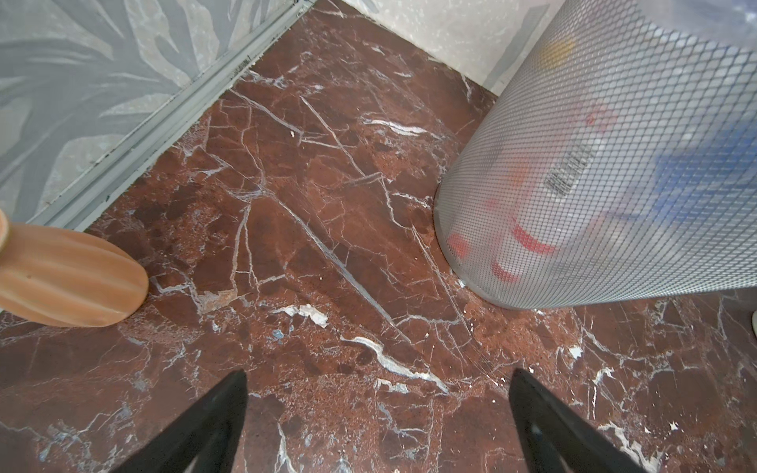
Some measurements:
How far from the tips of my gripper is the clay vase located at (69,278) in cm? 20.1
